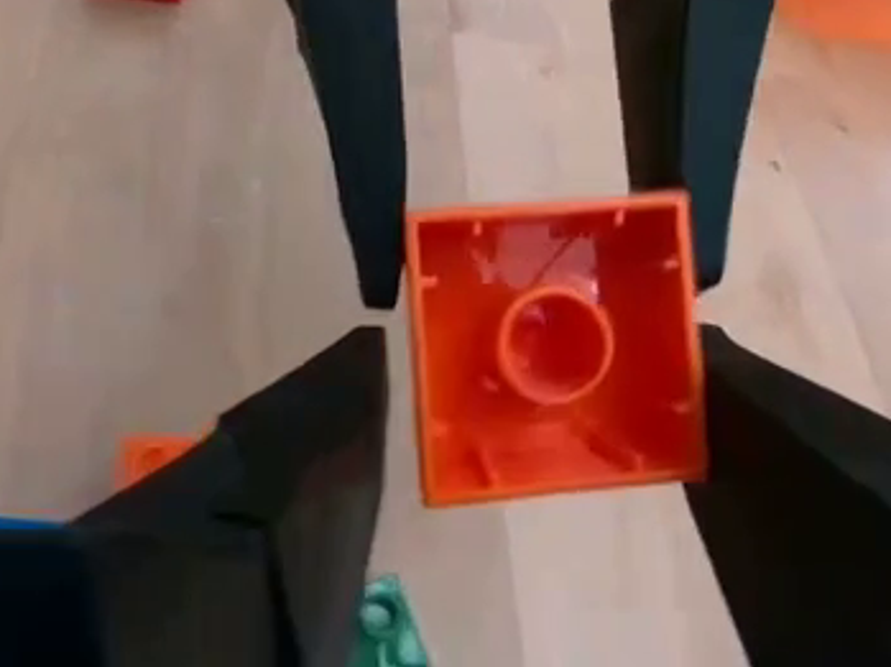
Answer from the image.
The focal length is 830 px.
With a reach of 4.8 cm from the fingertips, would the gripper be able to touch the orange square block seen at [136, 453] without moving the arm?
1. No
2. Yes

1.

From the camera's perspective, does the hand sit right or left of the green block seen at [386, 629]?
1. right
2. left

1.

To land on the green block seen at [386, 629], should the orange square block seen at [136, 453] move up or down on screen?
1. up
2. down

2.

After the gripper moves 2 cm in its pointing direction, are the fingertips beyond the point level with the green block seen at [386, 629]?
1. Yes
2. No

2.

